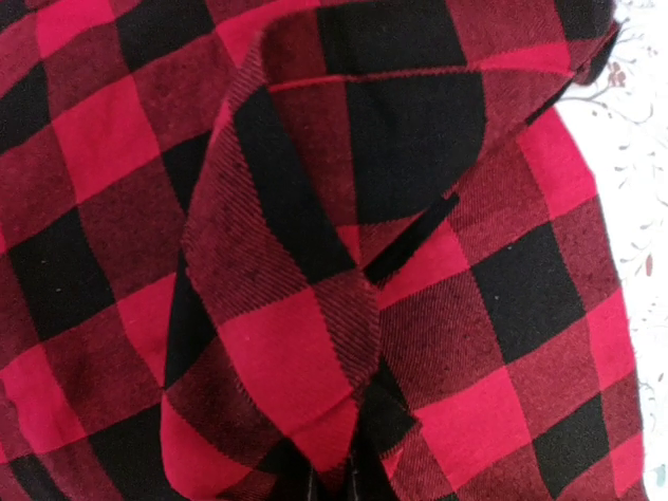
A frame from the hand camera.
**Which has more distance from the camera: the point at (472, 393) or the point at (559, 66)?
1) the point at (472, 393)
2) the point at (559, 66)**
1

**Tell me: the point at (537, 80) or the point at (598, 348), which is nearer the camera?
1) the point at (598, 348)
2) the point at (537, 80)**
2

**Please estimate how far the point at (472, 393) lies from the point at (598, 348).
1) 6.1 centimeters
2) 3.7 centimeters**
1

